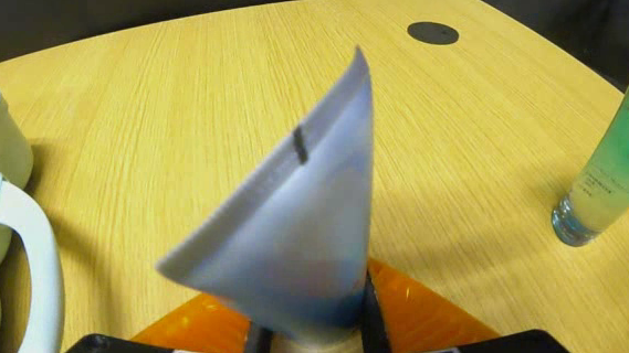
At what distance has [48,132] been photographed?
22.0cm

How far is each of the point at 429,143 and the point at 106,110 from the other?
235mm

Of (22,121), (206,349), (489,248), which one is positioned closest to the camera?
(206,349)

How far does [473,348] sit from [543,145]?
0.586ft

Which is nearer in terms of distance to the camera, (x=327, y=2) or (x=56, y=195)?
(x=56, y=195)

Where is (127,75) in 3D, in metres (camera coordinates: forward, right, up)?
(0.266, -0.166, 0.093)

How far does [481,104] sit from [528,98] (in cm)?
4.6

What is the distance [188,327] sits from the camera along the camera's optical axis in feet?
0.322

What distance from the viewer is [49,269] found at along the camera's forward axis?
114 mm

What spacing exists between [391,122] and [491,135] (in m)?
0.067

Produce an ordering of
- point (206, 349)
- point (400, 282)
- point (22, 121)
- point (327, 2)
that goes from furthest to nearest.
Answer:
point (327, 2) > point (22, 121) > point (400, 282) > point (206, 349)

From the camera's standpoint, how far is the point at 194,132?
0.215 meters

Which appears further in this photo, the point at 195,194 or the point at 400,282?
the point at 195,194

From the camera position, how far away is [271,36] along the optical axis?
297 millimetres

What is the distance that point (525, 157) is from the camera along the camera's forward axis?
191 millimetres

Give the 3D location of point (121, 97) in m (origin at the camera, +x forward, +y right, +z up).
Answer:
(0.244, -0.156, 0.065)

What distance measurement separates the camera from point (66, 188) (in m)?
0.186

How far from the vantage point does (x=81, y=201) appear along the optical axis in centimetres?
18.0

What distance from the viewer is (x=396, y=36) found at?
0.289 metres

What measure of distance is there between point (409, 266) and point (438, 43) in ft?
0.764

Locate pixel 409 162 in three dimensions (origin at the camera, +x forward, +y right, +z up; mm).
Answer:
(193, 53, 8)

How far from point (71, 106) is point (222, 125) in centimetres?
15.1
